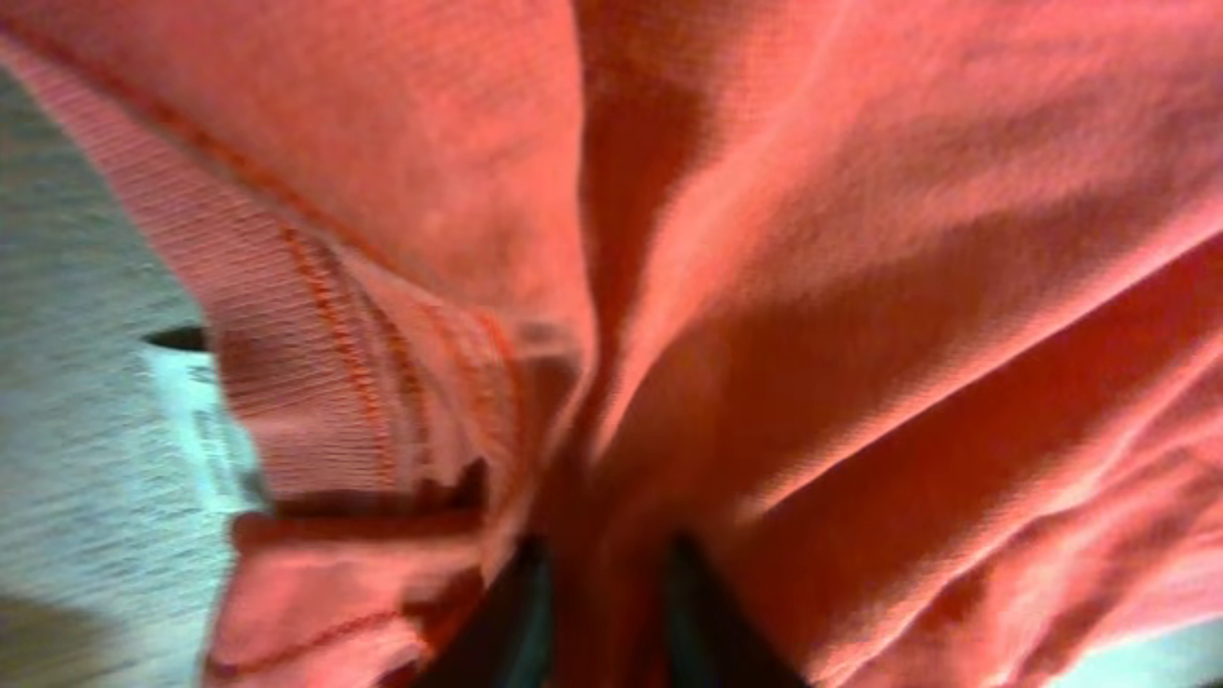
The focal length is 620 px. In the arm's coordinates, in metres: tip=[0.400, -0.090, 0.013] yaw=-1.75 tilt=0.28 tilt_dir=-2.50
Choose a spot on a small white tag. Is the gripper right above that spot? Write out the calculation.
Small white tag: at (214, 442)
Where the gripper would land: (602, 539)
Error right in the picture ≈ -0.056 m
Error up in the picture ≈ 0.016 m
Picture right, in the arm's axes = (cos(yaw), sin(yaw)) = (cos(-1.75), sin(-1.75)) = (-0.178, -0.984)
Picture up, in the arm's axes = (-sin(yaw), cos(yaw)) = (0.984, -0.178)
Move = error right × picture right + error up × picture up = -0.056 × (-0.178, -0.984) + 0.016 × (0.984, -0.178) = (0.026, 0.052) m
New position = tip + move = (0.400, -0.090) + (0.026, 0.052) = (0.426, -0.038) m
Length of the move = √(0.026² + 0.052²) = 0.058 m
Lined up (within 0.02 m)? 0.058 ≥ 0.02, so no
